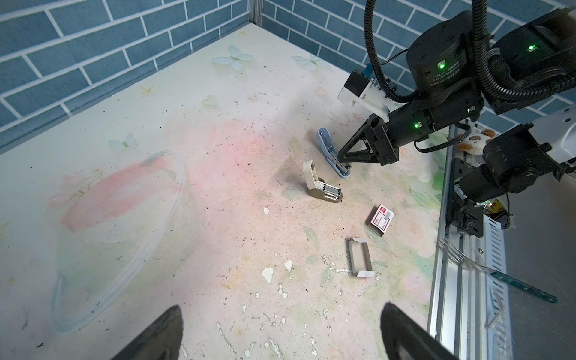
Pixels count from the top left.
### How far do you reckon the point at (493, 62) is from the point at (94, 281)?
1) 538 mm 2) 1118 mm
1

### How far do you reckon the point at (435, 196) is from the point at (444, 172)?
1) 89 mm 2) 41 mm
1

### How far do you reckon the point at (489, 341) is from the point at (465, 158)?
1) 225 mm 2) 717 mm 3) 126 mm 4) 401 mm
4

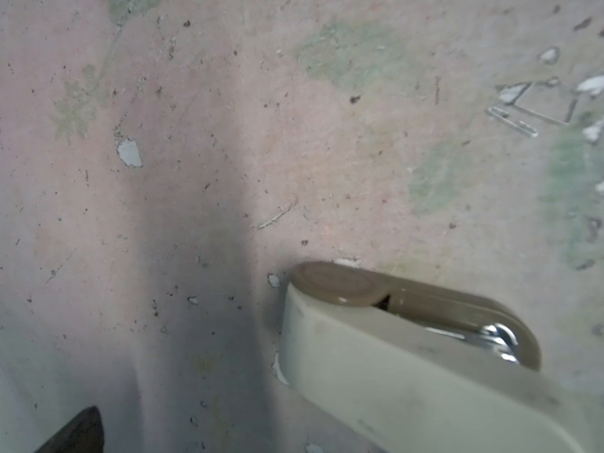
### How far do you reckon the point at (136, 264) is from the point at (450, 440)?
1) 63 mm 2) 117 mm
2

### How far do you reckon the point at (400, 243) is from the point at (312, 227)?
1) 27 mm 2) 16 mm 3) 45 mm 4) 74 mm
1

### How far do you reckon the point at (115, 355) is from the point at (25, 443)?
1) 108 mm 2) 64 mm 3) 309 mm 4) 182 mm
1

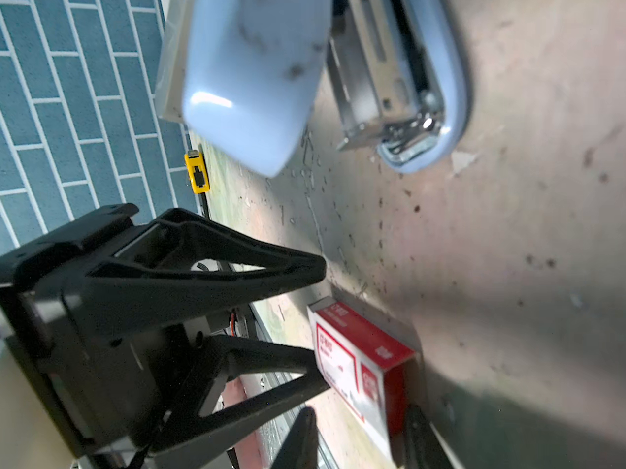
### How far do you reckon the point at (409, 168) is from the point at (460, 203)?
14 mm

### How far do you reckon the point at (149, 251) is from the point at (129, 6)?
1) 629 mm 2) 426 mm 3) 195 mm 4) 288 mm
1

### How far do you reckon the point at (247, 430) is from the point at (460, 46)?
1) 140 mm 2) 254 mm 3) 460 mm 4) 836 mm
1

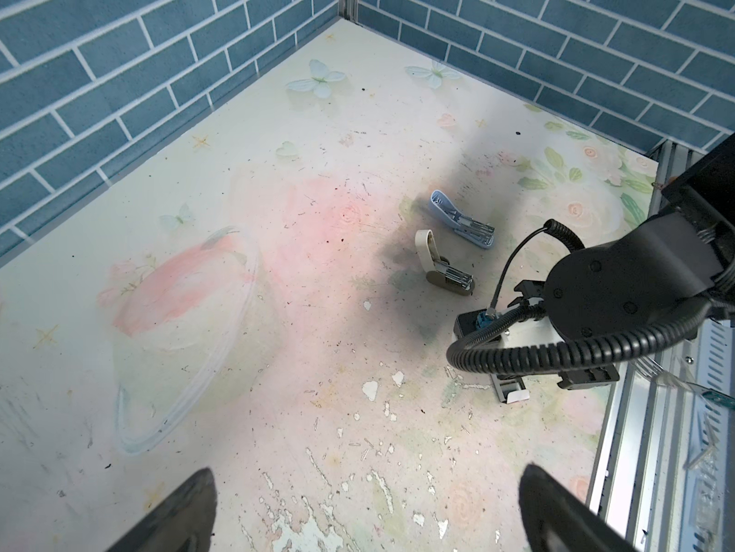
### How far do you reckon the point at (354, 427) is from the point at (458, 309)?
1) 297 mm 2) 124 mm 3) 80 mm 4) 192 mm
4

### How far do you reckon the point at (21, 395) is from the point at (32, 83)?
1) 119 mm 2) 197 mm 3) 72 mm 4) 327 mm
4

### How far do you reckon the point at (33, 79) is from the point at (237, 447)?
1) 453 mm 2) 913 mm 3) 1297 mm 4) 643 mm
1

